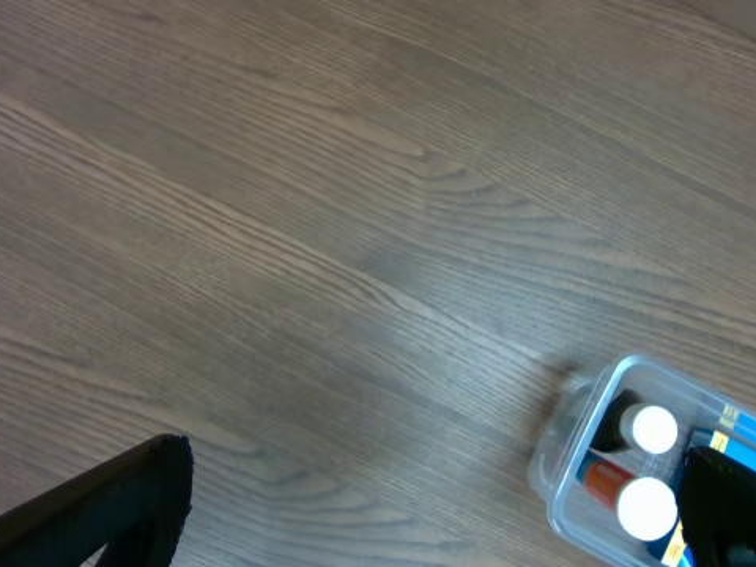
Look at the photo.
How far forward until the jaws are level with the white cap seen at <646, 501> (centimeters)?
13.6 centimeters
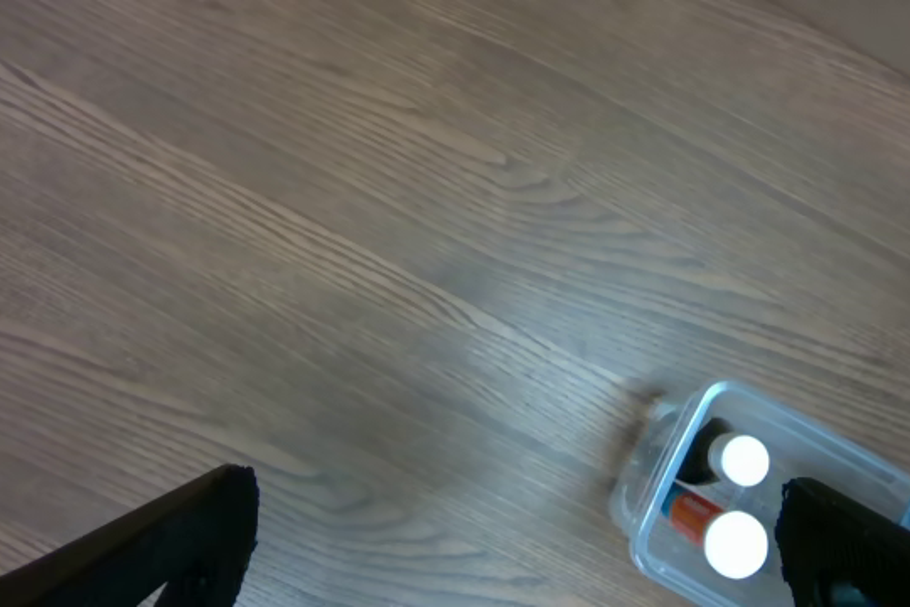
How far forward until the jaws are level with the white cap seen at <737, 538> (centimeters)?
13.7 centimeters
